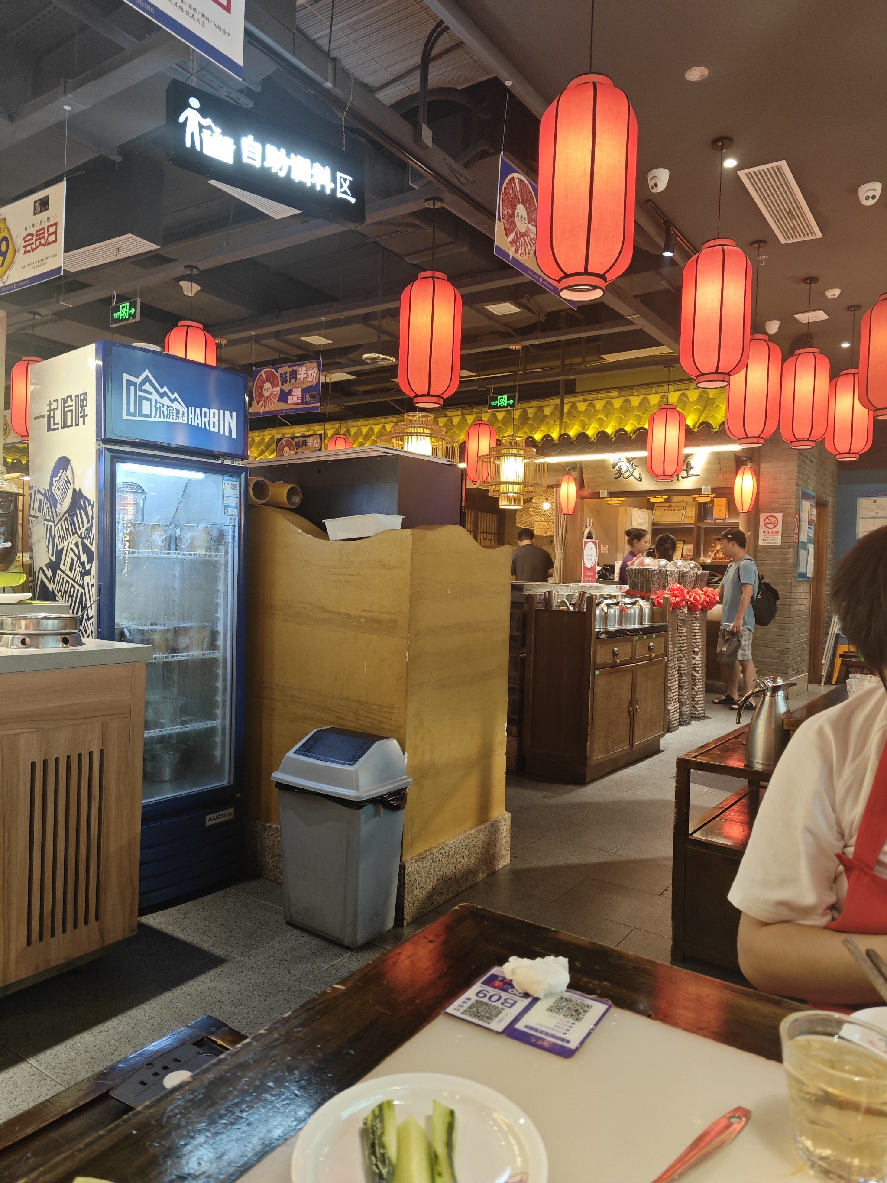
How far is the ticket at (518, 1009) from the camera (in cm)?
71.2
